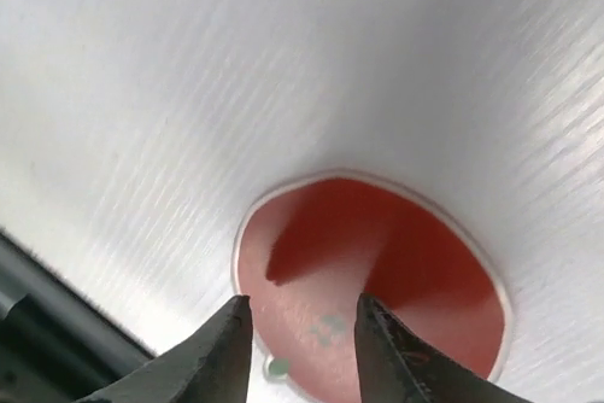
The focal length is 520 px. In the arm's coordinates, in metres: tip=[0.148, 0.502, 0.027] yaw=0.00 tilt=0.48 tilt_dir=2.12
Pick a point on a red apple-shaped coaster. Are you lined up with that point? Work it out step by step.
Red apple-shaped coaster: pixel (340, 238)
Where the gripper would land: (313, 286)
Gap right in the image ~ 0.008 m
Gap up in the image ~ 0.018 m
Image right, in the arm's axes = (cos(yaw), sin(yaw)) = (cos(0.00), sin(0.00)) = (1.000, 0.000)
Image up, in the arm's axes = (-sin(yaw), cos(yaw)) = (0.000, 1.000)
Move = gap right * image right + gap up * image up = 0.008 * (1.000, 0.000) + 0.018 * (0.000, 1.000) = (0.008, 0.018) m
Target = tip + move = (0.148, 0.502) + (0.008, 0.018) = (0.156, 0.520) m
Distance to move = sqrt(0.008**2 + 0.018**2) = 0.01970 m
Lined up (within 0.02 m)? 0.01970 < 0.02, so yes
